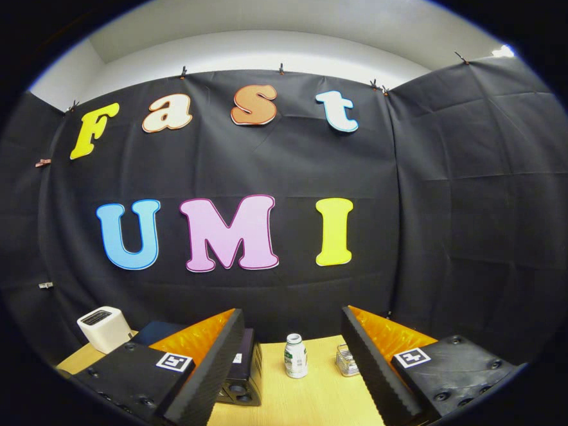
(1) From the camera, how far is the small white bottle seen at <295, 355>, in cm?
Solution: Around 41.2 centimeters.
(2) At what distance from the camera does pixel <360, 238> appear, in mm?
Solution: Around 879 millimeters.
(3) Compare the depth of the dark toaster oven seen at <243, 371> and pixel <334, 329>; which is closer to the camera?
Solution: The dark toaster oven seen at <243, 371>.
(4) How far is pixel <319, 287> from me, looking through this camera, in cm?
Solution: Around 82.3 centimeters.
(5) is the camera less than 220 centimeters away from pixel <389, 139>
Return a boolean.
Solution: True
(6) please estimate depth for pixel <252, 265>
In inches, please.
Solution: Around 30.5 inches.
